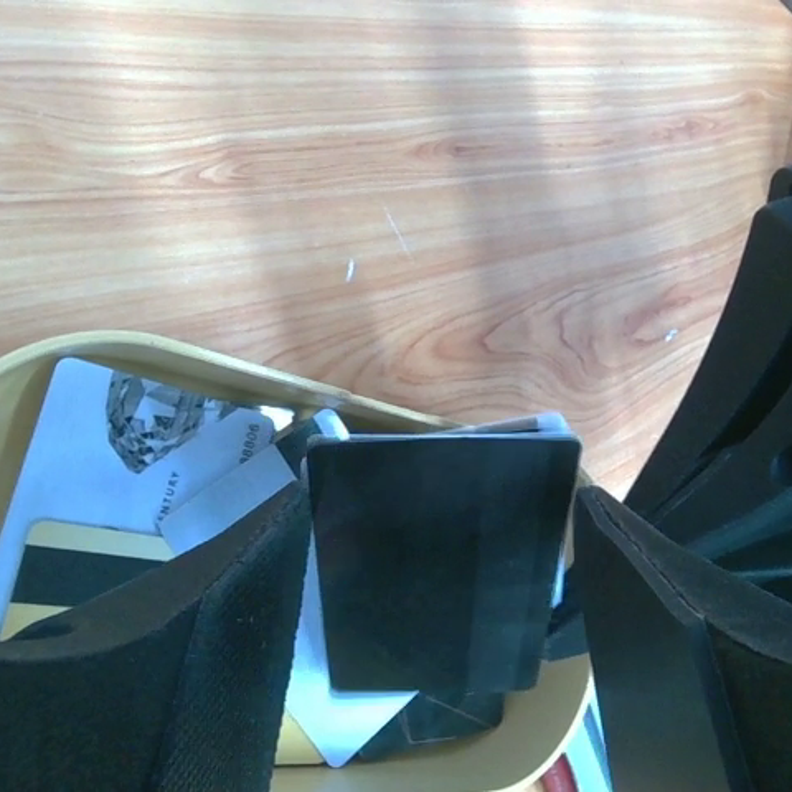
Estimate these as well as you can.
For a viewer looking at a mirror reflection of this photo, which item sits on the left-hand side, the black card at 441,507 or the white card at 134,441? the black card
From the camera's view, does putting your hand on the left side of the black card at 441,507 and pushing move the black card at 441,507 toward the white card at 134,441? no
